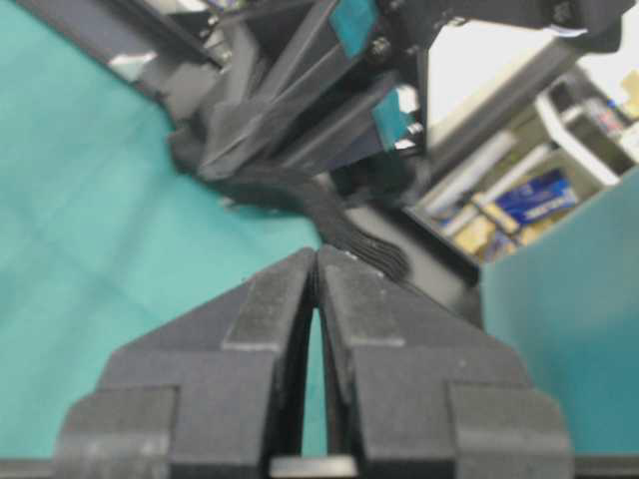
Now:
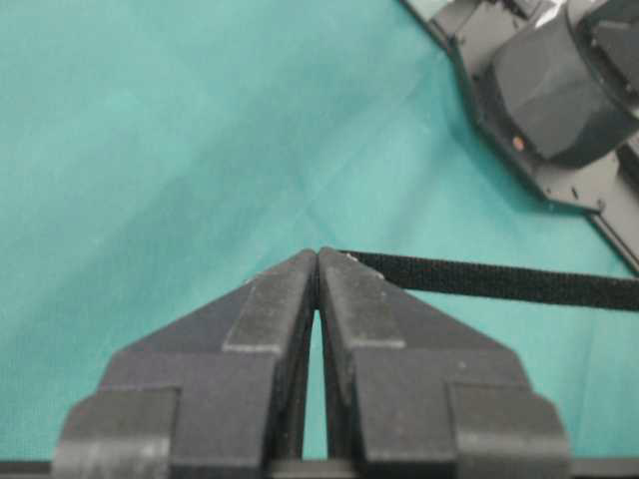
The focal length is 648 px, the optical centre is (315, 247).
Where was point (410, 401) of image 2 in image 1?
on the gripper
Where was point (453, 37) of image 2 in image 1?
[158, 92]
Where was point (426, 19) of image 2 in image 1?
[130, 81]
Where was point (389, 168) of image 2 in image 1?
[114, 196]
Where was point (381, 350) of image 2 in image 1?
on the gripper
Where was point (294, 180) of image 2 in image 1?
[19, 213]
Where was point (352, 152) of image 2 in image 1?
[75, 187]
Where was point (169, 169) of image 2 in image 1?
out of view
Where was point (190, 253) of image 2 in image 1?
out of view
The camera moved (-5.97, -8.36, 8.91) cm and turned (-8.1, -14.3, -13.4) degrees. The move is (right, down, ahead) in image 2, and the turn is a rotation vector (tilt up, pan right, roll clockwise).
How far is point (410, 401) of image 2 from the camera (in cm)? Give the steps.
Same point in image 1: it moves with the camera, so can't triangulate
Estimated depth: about 7.8 cm
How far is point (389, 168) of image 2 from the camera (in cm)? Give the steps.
Same point in image 1: (114, 196)
Lens distortion: small
Corrected for the turn = (114, 196) rotated by (8.1, 14.3, 13.4) degrees = (305, 80)
Shift in y = 80 - 168 = -88 px
Pixels from centre = 80 - 247 = -167 px
Depth = (focal length * move down - pixels from centre * move ahead) / shift = (648 * (-8.36) - (-167) * 8.91) / (-88) = (-5417.28 - (-1487.97)) / (-88) = -3929.31 / (-88) = 44.7 cm
